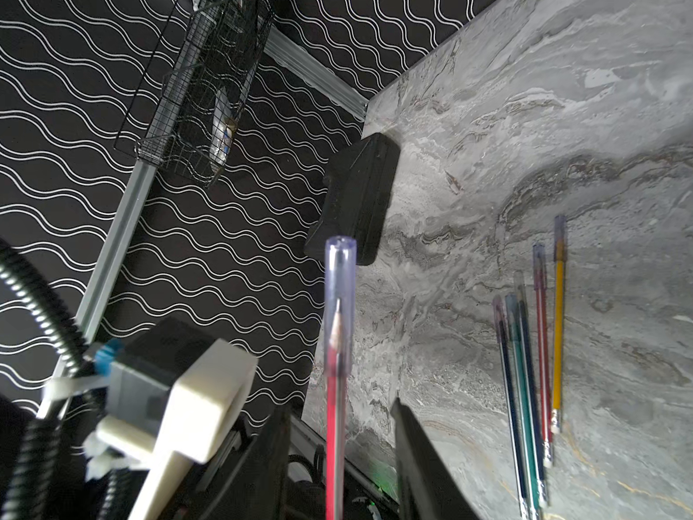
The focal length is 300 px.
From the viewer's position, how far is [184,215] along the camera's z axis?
558 millimetres

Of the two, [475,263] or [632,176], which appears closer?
[632,176]

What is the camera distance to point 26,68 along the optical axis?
0.44 metres

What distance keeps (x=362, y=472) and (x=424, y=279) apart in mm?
274

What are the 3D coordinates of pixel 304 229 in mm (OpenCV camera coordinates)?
(-100, -68, 701)

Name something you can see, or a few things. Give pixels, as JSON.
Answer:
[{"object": "clear protective cover", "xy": [340, 270]}]

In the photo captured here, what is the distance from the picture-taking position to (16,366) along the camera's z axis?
419 millimetres

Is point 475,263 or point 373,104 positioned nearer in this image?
point 475,263

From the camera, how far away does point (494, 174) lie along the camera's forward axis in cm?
39.7

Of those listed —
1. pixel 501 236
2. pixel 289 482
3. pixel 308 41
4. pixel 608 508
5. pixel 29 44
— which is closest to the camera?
pixel 289 482

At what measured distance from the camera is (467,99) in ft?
1.56

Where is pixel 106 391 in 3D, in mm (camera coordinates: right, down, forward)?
(-96, 49, 119)

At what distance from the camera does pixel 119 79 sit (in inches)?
20.10

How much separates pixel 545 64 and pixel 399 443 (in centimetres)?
47.9

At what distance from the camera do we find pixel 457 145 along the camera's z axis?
18.35 inches

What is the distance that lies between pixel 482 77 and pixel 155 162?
1.823ft

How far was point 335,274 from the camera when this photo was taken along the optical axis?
92mm

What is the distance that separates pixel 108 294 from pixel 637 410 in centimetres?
63.9
